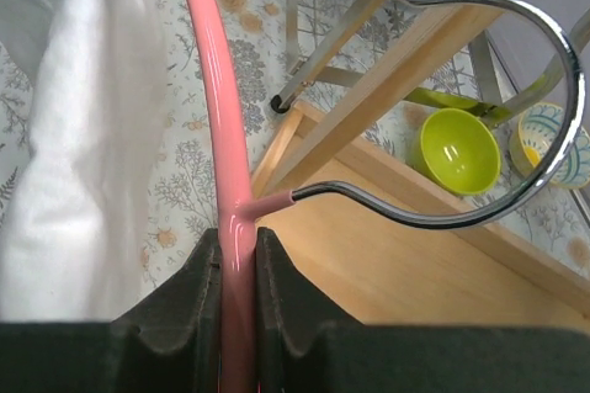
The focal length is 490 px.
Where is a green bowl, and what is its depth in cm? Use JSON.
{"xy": [456, 152], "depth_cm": 61.1}
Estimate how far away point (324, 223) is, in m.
0.556
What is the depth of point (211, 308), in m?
0.087
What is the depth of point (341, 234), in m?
0.558
